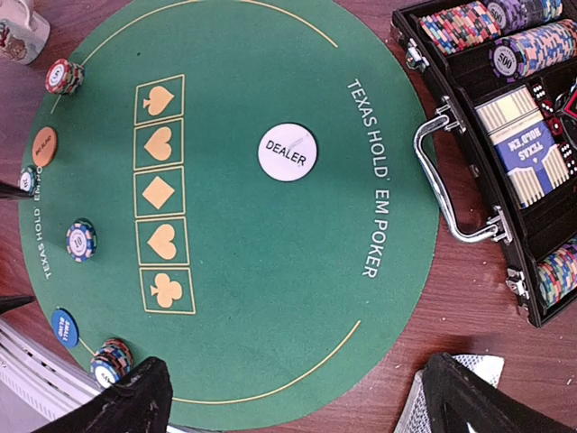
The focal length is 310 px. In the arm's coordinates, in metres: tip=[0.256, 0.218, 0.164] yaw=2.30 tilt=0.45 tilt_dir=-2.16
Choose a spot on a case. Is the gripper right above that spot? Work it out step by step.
Case: pixel (554, 225)
Spot straight below the gripper: (318, 286)
Error right in the picture ≈ 0.222 m
Error up in the picture ≈ 0.042 m
Picture right, in the arm's axes = (cos(yaw), sin(yaw)) = (cos(2.30), sin(2.30)) = (-0.666, 0.746)
Picture up, in the arm's axes = (-sin(yaw), cos(yaw)) = (-0.746, -0.666)
Move = error right × picture right + error up × picture up = 0.222 × (-0.666, 0.746) + 0.042 × (-0.746, -0.666) = (-0.179, 0.138) m
Goal = tip + move = (0.256, 0.218) + (-0.179, 0.138) = (0.077, 0.356) m
Distance to move = √((-0.179)² + 0.138²) = 0.226 m
Lined up (within 0.02 m)? 0.226 ≥ 0.02, so no
